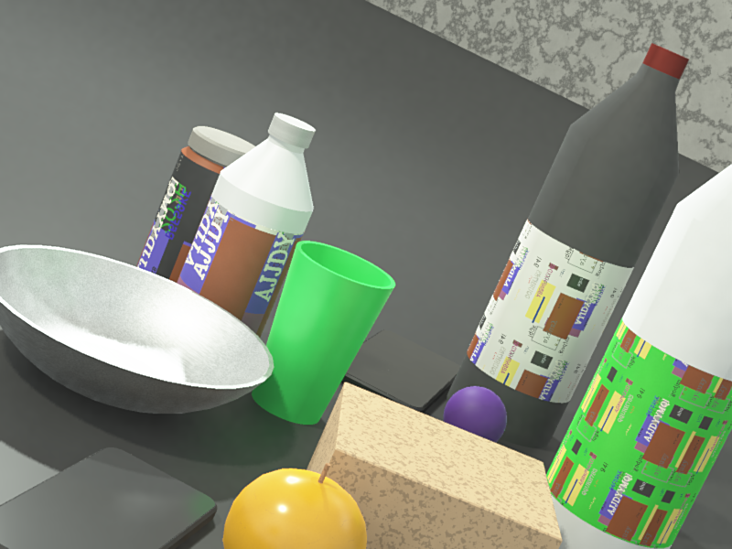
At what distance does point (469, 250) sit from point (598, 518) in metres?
0.849

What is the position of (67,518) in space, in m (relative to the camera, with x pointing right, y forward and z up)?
(-0.141, 0.666, -0.115)

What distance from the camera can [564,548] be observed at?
85.6 cm

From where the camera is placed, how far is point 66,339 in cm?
88.6

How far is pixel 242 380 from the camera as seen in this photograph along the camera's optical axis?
2.878ft

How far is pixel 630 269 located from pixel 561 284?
0.058 metres

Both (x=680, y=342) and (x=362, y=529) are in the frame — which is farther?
(x=680, y=342)

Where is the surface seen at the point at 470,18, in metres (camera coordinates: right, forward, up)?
(0.362, 4.855, 0.883)

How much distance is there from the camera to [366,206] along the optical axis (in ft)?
5.484

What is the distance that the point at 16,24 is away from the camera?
6.104 ft

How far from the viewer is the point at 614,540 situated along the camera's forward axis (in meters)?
0.845

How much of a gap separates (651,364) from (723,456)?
48.4 cm

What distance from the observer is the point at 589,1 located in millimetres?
4578

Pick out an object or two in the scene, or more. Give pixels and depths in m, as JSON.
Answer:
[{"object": "phone", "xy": [401, 371], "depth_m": 1.092}, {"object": "bottle", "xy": [577, 252], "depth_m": 1.026}]

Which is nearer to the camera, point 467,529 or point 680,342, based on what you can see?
point 467,529

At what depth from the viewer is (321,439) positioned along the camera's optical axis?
822 millimetres

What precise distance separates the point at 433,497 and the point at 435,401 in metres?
0.354

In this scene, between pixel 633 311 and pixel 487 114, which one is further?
pixel 487 114
